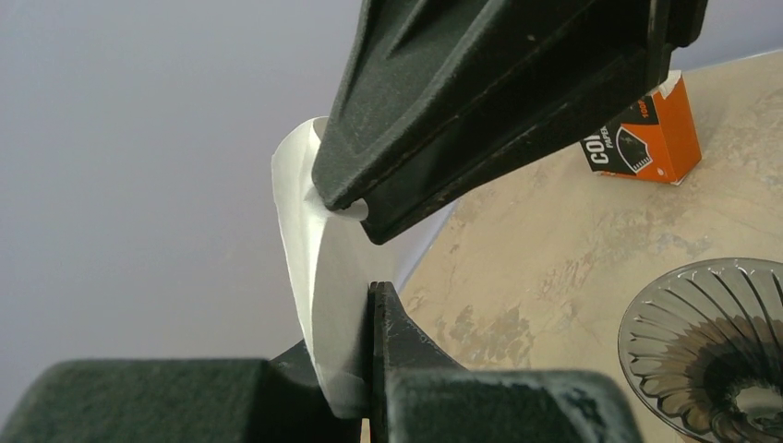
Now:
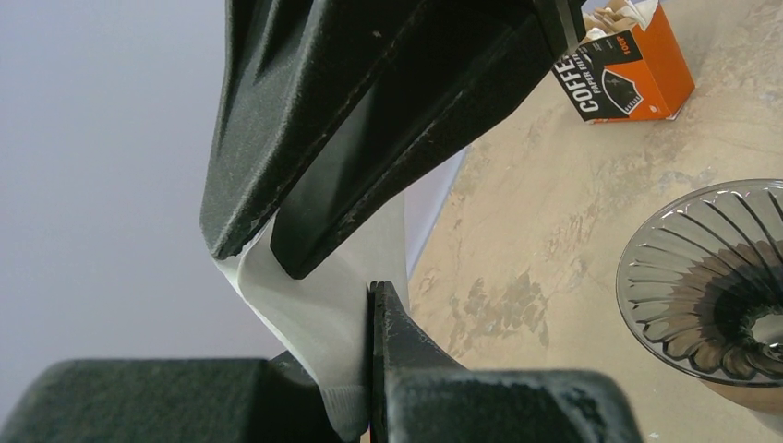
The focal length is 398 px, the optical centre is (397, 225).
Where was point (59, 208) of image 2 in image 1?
[68, 168]
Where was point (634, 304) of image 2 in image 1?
[634, 357]
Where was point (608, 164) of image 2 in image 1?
[609, 216]
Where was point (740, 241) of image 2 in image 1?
[738, 313]
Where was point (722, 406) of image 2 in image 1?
out of view
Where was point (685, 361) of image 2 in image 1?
[678, 419]
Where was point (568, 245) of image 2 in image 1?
[561, 288]
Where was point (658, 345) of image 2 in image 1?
[653, 400]
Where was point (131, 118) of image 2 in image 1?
[156, 92]
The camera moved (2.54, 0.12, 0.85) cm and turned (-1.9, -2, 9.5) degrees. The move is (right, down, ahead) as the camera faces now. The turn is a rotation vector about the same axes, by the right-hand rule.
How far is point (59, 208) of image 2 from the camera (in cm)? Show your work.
In image 1: (68, 168)
Lens distortion: small
With the camera's turn undone = (68, 168) rotated by (1.9, 2, -9.5) degrees = (84, 209)
Disparity in x = 84 − 59 = 25 px
Pixels from centre = 84 − 397 = -313 px
Depth = (focal length × move right − pixels from centre × move ahead) ÷ disparity = (398 × 2.54 − (-313) × 0.85) ÷ 25 = (1010.92 − (-266.05)) ÷ 25 = 1276.97 ÷ 25 = 51.1 cm
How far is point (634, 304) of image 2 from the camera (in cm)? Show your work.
In image 1: (634, 357)
Lens distortion: small
With the camera's turn undone = (634, 357) rotated by (1.9, 2, -9.5) degrees = (669, 303)
Disparity in x = 669 − 634 = 35 px
Pixels from centre = 669 − 397 = 272 px
Depth = (focal length × move right − pixels from centre × move ahead) ÷ disparity = (398 × 2.54 − 272 × 0.85) ÷ 35 = (1010.92 − 231.2) ÷ 35 = 779.72 ÷ 35 = 22.3 cm
